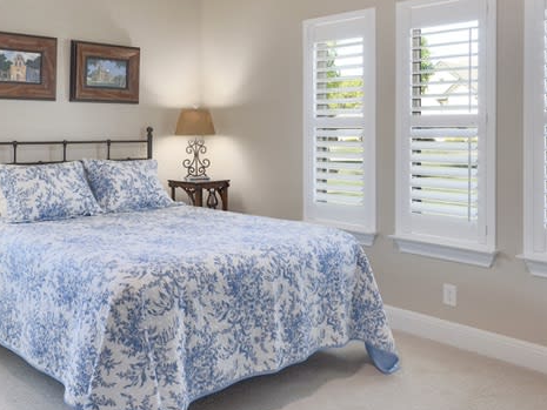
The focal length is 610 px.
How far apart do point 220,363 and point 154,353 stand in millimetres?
435

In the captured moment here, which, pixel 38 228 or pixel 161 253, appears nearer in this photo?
pixel 161 253

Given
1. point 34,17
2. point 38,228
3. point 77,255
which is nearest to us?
point 77,255

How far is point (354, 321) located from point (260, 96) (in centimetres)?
205

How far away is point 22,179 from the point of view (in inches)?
143

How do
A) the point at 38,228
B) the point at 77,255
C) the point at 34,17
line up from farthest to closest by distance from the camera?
the point at 34,17 → the point at 38,228 → the point at 77,255

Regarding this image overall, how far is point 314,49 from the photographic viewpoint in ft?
14.2

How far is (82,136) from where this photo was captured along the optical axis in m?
4.44

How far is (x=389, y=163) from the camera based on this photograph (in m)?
4.00

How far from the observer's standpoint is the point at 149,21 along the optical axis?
4.77 m

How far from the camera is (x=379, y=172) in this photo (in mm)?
4056

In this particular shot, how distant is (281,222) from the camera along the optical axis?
12.0 ft

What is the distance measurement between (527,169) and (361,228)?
113 centimetres

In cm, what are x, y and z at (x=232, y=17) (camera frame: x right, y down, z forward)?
(-35, -156, 489)

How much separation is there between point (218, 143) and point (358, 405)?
269cm

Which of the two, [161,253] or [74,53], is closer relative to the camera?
[161,253]

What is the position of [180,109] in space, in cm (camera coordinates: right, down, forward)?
(-81, -82, 510)

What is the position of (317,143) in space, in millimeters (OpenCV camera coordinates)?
(297, -450, 4386)

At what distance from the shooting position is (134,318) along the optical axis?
235cm

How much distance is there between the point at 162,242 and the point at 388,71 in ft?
6.19

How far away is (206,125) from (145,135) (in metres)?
0.51

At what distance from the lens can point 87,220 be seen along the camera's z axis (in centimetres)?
368

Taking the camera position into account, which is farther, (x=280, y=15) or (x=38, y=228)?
(x=280, y=15)
